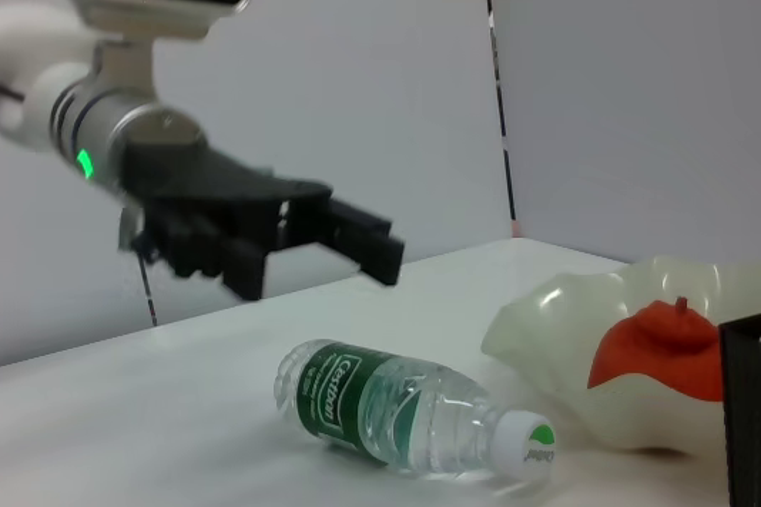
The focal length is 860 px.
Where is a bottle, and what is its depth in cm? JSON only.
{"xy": [413, 415], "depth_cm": 45.1}
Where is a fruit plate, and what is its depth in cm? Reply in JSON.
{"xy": [547, 333], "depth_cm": 56.0}
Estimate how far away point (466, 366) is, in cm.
62.0
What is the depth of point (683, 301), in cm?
46.9
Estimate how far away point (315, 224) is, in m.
0.420
